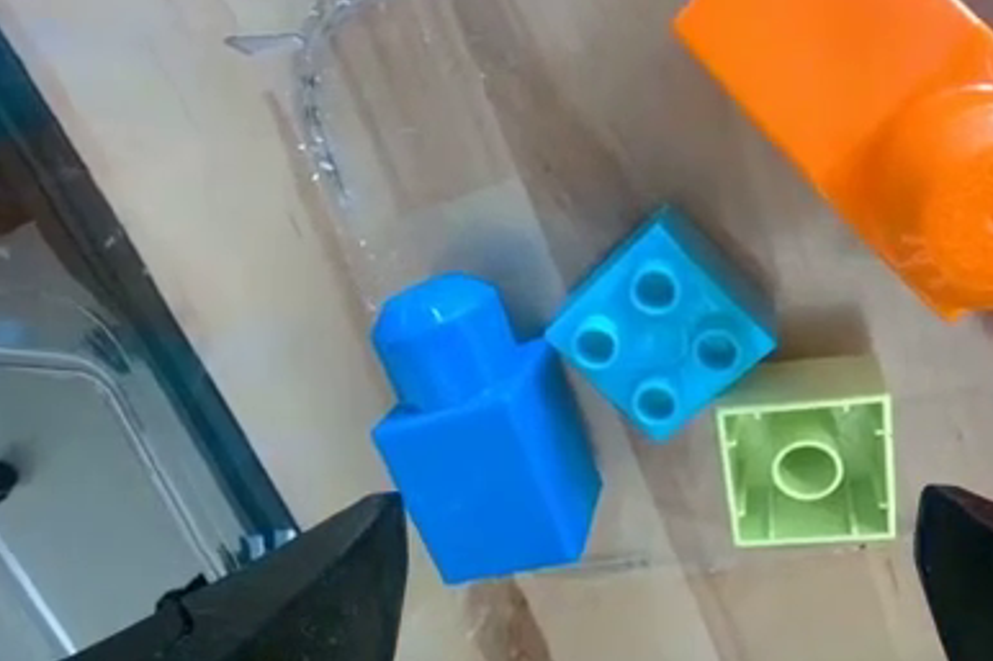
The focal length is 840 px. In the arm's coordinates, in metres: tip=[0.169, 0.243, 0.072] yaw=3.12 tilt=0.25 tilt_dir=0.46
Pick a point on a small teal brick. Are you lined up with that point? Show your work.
Small teal brick: at (662, 330)
Spot straight below the gripper: (726, 365)
Gap right in the image: about -0.012 m
Gap up in the image: about 0.005 m
Image right, in the arm's axes = (cos(yaw), sin(yaw)) = (cos(3.12), sin(3.12)) = (-1.000, 0.022)
Image up, in the arm's axes = (-sin(yaw), cos(yaw)) = (-0.022, -1.000)
Move = gap right * image right + gap up * image up = -0.012 * (-1.000, 0.022) + 0.005 * (-0.022, -1.000) = (0.012, -0.005) m
Goal = tip + move = (0.169, 0.243) + (0.012, -0.005) = (0.181, 0.238) m
Length of the move = sqrt(0.012^2 + (-0.005)^2) = 0.013 m
Lined up (within 0.02 m)? 0.013 < 0.02, so yes
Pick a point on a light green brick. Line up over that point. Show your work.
Light green brick: at (803, 420)
Spot straight below the gripper: (726, 365)
Gap right in the image: about 0.015 m
Gap up in the image: about -0.012 m
Image right, in the arm's axes = (cos(yaw), sin(yaw)) = (cos(3.12), sin(3.12)) = (-1.000, 0.022)
Image up, in the arm's axes = (-sin(yaw), cos(yaw)) = (-0.022, -1.000)
Move = gap right * image right + gap up * image up = 0.015 * (-1.000, 0.022) + (-0.012) * (-0.022, -1.000) = (-0.015, 0.012) m
Goal = tip + move = (0.169, 0.243) + (-0.015, 0.012) = (0.154, 0.255) m
Length of the move = sqrt((-0.015)^2 + 0.012^2) = 0.019 m
Already lined up (within 0.02 m)? 0.019 < 0.02, so yes
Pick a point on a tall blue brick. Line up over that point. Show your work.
Tall blue brick: at (484, 441)
Spot straight below the gripper: (726, 365)
Gap right in the image: about -0.045 m
Gap up in the image: about -0.016 m
Image right, in the arm's axes = (cos(yaw), sin(yaw)) = (cos(3.12), sin(3.12)) = (-1.000, 0.022)
Image up, in the arm's axes = (-sin(yaw), cos(yaw)) = (-0.022, -1.000)
Move = gap right * image right + gap up * image up = -0.045 * (-1.000, 0.022) + (-0.016) * (-0.022, -1.000) = (0.045, 0.015) m
Goal = tip + move = (0.169, 0.243) + (0.045, 0.015) = (0.214, 0.258) m
Length of the move = sqrt(0.045^2 + 0.015^2) = 0.047 m
Already lined up (within 0.02 m)? 0.047 >= 0.02, so no
